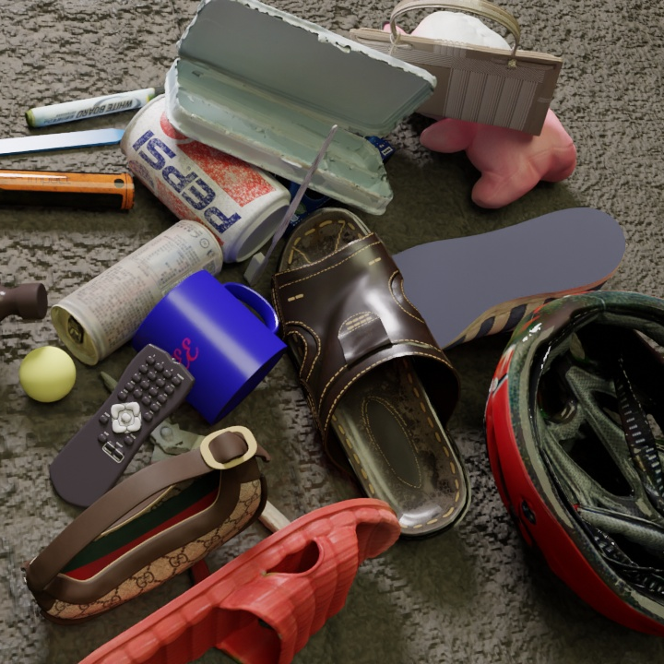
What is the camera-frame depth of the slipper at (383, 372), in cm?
63.5
